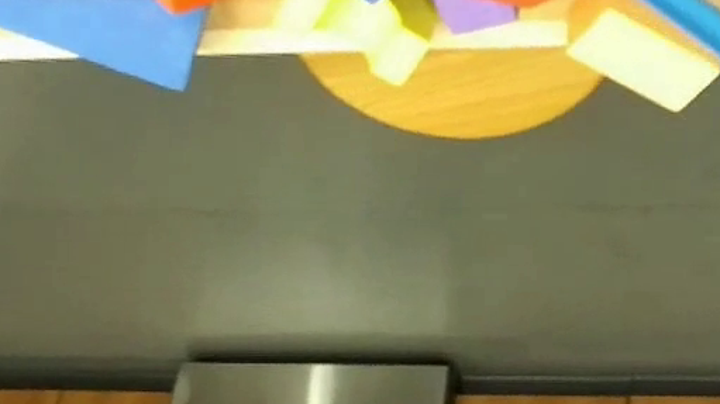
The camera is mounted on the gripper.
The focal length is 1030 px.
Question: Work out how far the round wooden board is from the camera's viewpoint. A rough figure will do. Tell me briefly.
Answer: Roughly 104 cm from the viewpoint.

